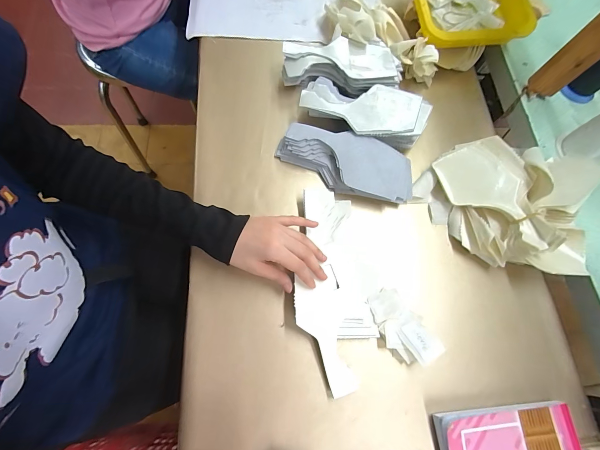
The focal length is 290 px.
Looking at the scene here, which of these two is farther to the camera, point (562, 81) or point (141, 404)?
point (562, 81)

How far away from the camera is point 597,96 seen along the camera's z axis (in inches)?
20.46

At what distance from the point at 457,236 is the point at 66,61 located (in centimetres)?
166.4

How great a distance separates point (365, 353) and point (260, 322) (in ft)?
0.467

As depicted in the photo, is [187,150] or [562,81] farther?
[187,150]

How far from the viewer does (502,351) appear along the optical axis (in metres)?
0.396

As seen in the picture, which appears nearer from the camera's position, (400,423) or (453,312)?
(400,423)

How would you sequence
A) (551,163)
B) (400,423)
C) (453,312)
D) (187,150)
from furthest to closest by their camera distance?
1. (187,150)
2. (551,163)
3. (453,312)
4. (400,423)

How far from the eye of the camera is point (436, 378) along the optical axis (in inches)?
14.79

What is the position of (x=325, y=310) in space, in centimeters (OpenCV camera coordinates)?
(3.3, 11.1, 37.4)

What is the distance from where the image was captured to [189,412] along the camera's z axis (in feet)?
1.099

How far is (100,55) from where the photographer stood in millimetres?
662

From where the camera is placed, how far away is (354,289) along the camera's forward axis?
390 millimetres

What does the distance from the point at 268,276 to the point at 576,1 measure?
2.980 ft

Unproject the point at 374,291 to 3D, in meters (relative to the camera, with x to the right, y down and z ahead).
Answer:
(0.103, 0.092, 0.397)

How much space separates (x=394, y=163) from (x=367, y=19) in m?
0.274

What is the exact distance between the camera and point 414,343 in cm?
36.6

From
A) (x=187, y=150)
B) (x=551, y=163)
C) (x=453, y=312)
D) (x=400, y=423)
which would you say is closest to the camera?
(x=400, y=423)

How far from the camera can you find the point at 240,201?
0.437m

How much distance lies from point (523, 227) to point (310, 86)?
0.369 metres

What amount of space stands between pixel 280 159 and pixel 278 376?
0.310m

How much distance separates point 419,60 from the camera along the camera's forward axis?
49.0 cm

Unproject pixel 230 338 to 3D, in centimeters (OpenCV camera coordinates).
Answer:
(-9.0, 14.7, 37.1)
